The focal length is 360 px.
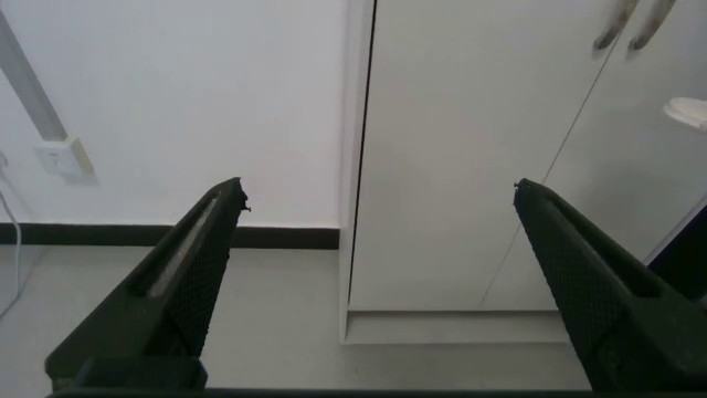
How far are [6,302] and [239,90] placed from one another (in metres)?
0.730

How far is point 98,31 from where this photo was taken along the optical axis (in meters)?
0.618

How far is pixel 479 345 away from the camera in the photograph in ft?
2.729

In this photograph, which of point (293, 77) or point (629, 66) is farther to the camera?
point (293, 77)

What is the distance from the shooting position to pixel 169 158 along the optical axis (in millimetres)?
776

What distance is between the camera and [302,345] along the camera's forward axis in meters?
0.789

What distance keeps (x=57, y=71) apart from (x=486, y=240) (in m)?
0.830

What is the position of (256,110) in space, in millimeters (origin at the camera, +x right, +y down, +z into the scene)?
(-185, -187, 717)

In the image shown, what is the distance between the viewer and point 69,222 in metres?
0.876

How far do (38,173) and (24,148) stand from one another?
0.202 feet

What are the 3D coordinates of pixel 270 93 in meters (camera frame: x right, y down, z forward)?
(-0.154, -0.215, 0.698)

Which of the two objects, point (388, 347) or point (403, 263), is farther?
point (388, 347)

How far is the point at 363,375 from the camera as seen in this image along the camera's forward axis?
758mm

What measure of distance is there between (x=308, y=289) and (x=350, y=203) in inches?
17.31

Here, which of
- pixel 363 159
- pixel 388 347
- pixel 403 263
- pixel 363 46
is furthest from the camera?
pixel 388 347

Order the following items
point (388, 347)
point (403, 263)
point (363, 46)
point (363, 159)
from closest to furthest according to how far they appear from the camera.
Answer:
point (363, 46) < point (363, 159) < point (403, 263) < point (388, 347)

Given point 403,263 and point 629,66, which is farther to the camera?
point 403,263

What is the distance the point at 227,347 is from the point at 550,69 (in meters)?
0.778

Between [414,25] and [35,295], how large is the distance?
99.8 centimetres

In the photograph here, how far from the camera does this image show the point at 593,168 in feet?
1.613

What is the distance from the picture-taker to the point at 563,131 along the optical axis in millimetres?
451

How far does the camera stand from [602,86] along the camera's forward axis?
414 mm

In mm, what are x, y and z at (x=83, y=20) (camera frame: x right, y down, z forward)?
(-458, -315, 607)
